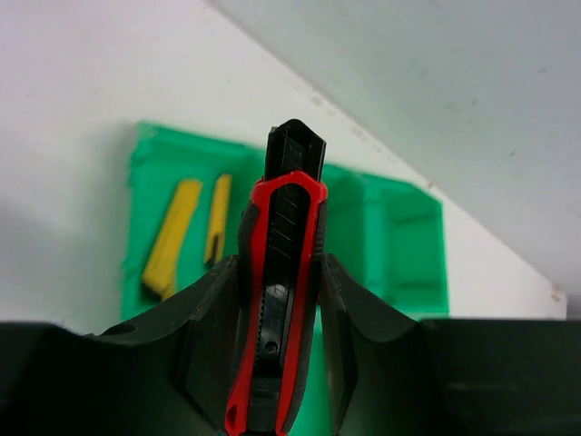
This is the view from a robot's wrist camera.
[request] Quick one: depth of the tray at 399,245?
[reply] I'd estimate 494 mm.
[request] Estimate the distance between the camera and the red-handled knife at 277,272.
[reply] It's roughly 128 mm from the lens.
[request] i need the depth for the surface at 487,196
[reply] Around 554 mm.
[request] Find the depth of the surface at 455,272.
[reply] I'd estimate 568 mm.
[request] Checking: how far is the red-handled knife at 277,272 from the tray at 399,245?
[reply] It's about 398 mm.
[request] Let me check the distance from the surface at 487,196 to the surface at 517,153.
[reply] roughly 107 mm
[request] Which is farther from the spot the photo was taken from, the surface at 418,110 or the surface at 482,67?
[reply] The surface at 418,110, it's more distant.
